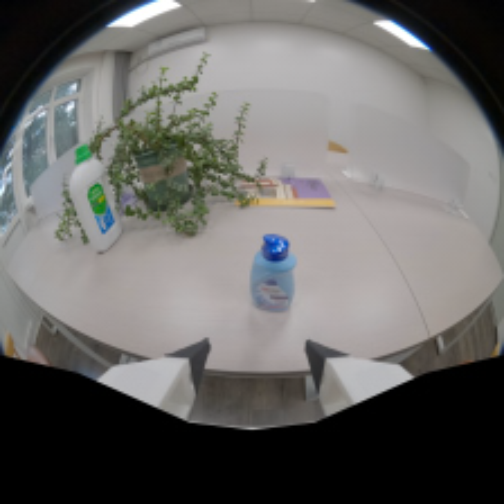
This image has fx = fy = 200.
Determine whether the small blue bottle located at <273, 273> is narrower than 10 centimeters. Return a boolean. True
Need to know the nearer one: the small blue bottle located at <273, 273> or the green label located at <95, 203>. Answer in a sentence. In the depth comparison of the small blue bottle located at <273, 273> and the green label located at <95, 203>, the closer one is the small blue bottle.
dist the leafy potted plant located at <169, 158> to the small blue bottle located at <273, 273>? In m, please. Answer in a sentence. Measured in 3D, the distance from the leafy potted plant located at <169, 158> to the small blue bottle located at <273, 273> is 0.351 meters.
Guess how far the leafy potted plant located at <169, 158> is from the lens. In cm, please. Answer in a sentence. Measured from the camera, the leafy potted plant located at <169, 158> is 37.2 centimeters away.
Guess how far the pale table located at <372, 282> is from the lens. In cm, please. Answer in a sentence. The range from the camera to the pale table located at <372, 282> is 28.0 centimeters.
